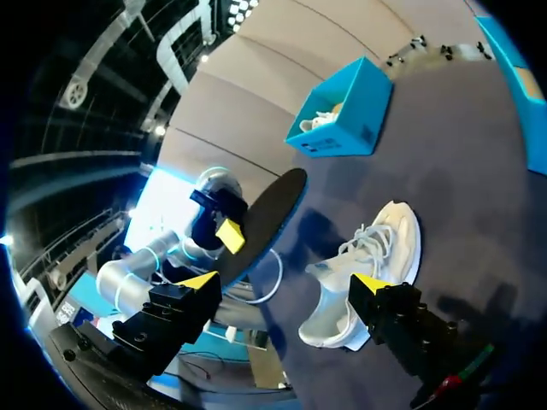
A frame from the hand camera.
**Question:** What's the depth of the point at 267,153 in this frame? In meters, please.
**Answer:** 1.9 metres

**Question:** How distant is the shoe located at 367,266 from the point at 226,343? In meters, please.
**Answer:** 2.6 metres

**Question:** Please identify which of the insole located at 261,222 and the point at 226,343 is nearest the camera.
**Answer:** the insole located at 261,222

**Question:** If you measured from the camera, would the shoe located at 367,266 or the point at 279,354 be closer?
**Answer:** the shoe located at 367,266

